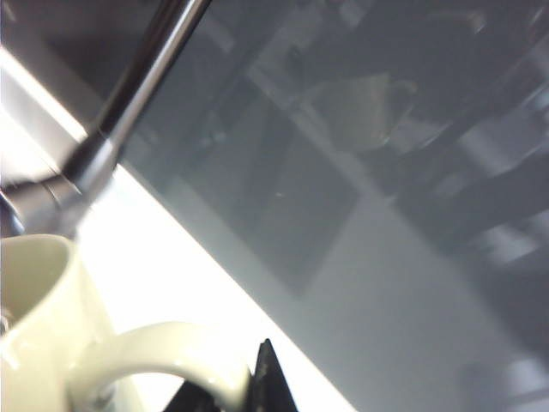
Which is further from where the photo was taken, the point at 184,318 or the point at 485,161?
the point at 184,318

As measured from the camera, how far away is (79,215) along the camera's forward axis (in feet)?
1.107

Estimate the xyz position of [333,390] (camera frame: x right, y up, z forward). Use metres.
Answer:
(0.056, -0.194, 0.410)

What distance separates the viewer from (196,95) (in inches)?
13.39

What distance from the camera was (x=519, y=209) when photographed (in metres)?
0.291

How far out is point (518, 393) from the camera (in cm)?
34.3

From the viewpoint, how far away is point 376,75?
0.282 m

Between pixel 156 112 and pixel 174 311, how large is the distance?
7.90 inches

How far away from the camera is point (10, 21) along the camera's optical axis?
15.00 inches

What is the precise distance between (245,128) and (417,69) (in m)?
0.142

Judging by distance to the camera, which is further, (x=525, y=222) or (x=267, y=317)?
(x=267, y=317)

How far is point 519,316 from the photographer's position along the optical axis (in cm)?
31.9

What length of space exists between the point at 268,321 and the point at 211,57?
261mm

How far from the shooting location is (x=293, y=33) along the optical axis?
0.952 ft

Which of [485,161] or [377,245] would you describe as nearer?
[485,161]

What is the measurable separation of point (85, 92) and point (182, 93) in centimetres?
11.1

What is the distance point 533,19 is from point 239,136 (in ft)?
0.731

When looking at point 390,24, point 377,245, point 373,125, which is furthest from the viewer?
point 377,245

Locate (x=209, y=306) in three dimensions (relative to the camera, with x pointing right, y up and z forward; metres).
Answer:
(-0.070, -0.103, 0.393)

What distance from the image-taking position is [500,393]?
348mm

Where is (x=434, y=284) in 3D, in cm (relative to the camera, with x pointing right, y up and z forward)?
(13.2, -6.8, 33.3)

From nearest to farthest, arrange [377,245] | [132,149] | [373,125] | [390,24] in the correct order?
1. [390,24]
2. [373,125]
3. [377,245]
4. [132,149]

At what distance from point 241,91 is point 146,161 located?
0.427 feet
